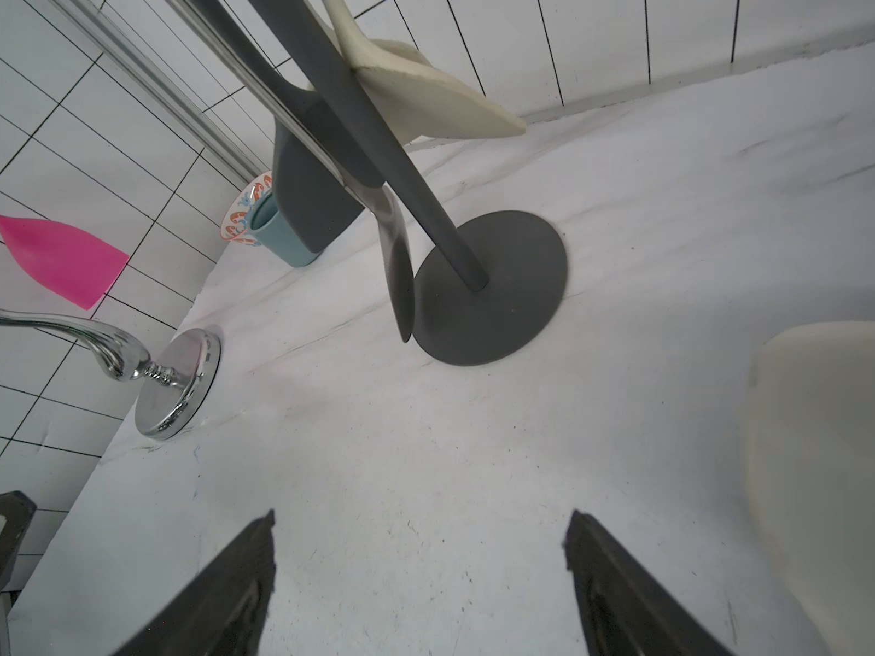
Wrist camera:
Getting the fingertips onto the dark grey pole requires moving 58 mm to the left, 127 mm up and 140 mm forward.
